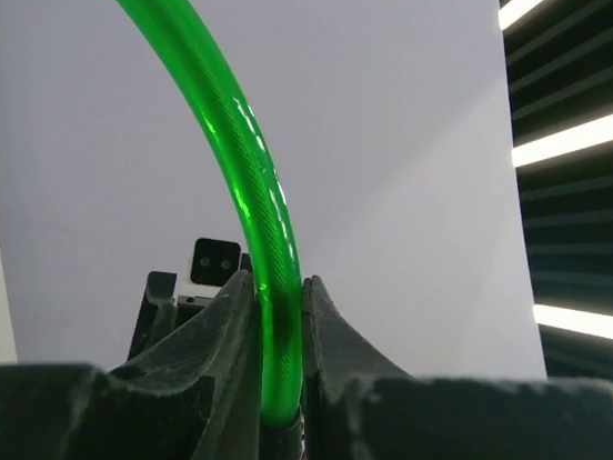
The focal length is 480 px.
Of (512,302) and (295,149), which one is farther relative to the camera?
(512,302)

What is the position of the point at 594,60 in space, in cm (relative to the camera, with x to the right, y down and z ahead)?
(143.6, -84.4, 239.3)

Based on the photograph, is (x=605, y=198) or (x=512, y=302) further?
(x=605, y=198)

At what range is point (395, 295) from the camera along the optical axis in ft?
2.792

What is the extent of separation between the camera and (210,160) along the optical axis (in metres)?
0.804

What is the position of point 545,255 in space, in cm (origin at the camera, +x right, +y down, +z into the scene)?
(142.9, 14.9, 288.5)

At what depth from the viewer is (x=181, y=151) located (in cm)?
79.5

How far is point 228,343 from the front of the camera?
0.089m

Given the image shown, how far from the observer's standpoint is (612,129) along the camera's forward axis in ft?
7.603

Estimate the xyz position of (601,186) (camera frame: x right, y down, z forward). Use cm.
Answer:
(152.3, -22.7, 249.2)

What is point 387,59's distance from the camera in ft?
2.885

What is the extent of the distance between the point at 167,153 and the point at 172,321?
0.503 meters

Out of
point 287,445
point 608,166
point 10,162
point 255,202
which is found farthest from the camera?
point 608,166

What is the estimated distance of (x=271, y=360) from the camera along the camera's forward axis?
5.24 inches

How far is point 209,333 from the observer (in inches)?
3.69

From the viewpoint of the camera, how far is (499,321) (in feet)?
2.915

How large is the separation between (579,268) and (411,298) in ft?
7.412

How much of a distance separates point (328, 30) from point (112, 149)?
431 millimetres

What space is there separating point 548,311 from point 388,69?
2.523 metres

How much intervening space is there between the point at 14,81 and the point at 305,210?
1.685ft

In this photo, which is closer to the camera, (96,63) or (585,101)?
(96,63)

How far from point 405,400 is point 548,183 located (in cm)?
311.2

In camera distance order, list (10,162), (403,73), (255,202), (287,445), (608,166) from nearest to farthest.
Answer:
(255,202) → (287,445) → (10,162) → (403,73) → (608,166)
